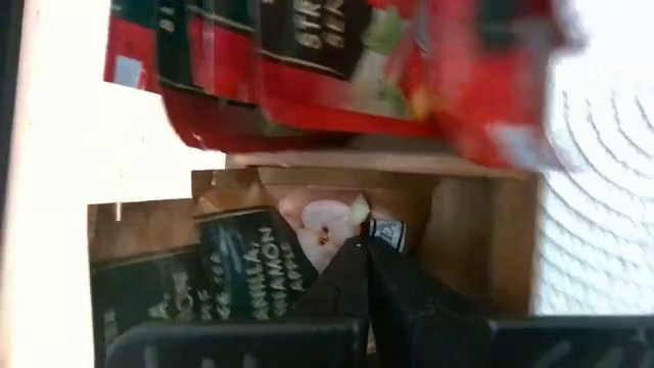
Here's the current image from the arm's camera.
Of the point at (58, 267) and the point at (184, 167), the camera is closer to the point at (184, 167).
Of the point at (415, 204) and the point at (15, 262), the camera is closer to the point at (415, 204).
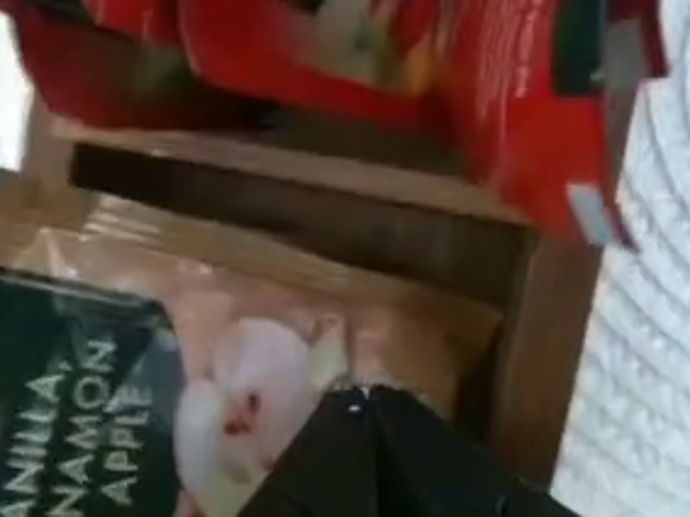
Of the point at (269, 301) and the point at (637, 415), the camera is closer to the point at (269, 301).
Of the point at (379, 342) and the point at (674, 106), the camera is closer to the point at (379, 342).
